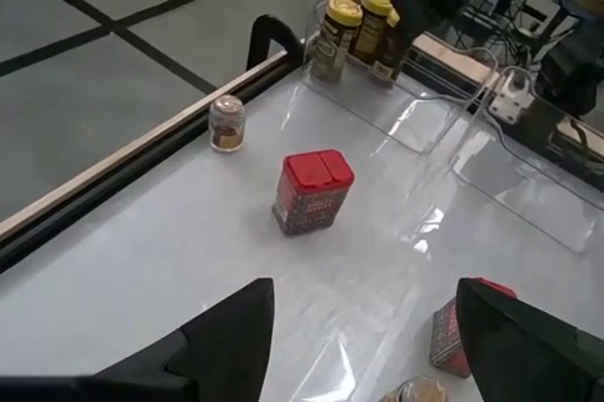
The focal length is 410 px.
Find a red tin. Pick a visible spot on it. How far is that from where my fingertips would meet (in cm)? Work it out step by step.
Where the fingertips would meet: at (370, 298), depth ≈ 11.0 cm
Red tin: at (313, 191), depth ≈ 39.1 cm
Ahead = object depth − fingertip depth = 39.1 − 11.0 = 28.1 cm
Right of the fingertips ≈ -2.9 cm
Down from the fingertips ≈ -5.4 cm
Distance = √(ahead² + right² + down²) = √(28.1² + (-2.9)² + (-5.4)²) = 28.8 cm
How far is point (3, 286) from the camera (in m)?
0.34
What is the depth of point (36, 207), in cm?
37.6
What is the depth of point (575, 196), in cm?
62.2
